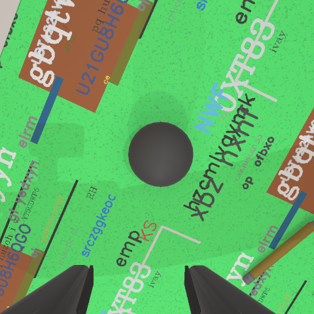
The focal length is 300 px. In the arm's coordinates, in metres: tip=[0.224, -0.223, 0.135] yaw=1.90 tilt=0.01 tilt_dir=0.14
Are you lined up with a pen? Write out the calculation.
Pen: at (282, 250)
Going straight down, the gripper lands at: (140, 161)
Error right in the picture ≈ 0.169 m
Error up in the picture ≈ -0.118 m
Picture right, in the arm's axes = (cos(yaw), sin(yaw)) = (cos(1.90), sin(1.90)) = (-0.323, 0.946)
Picture up, in the arm's axes = (-sin(yaw), cos(yaw)) = (-0.946, -0.323)
Move = error right × picture right + error up × picture up = 0.169 × (-0.323, 0.946) + (-0.118) × (-0.946, -0.323) = (0.057, 0.198) m
Target = tip + move = (0.224, -0.223) + (0.057, 0.198) = (0.281, -0.025) m
Length of the move = √(0.057² + 0.198²) = 0.206 m
Lined up (within 0.02 m)? 0.206 ≥ 0.02, so no
